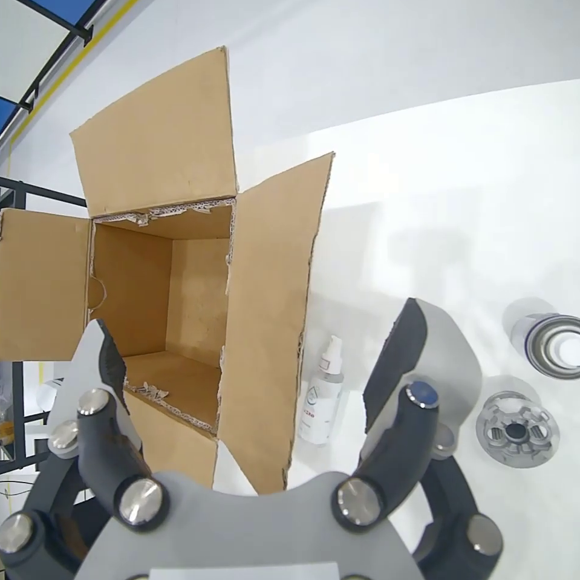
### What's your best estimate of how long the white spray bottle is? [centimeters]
about 13.3 cm

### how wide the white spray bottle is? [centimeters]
about 3.8 cm

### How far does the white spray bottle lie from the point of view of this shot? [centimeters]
about 35.5 cm

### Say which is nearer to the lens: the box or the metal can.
the metal can

